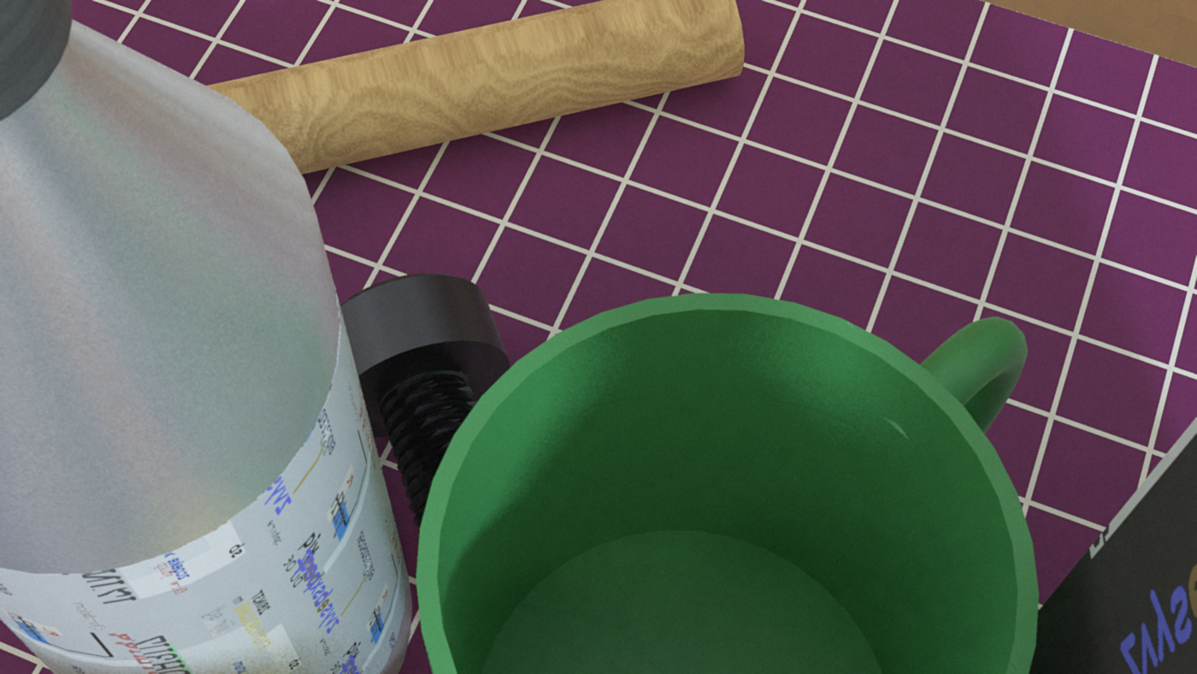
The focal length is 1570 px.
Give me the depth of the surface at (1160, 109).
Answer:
Depth: 0.390m.
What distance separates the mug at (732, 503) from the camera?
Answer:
Depth: 0.314m.
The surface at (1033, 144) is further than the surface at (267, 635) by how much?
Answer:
That's about 0.140m.
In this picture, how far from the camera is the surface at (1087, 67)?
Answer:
0.396m from the camera.
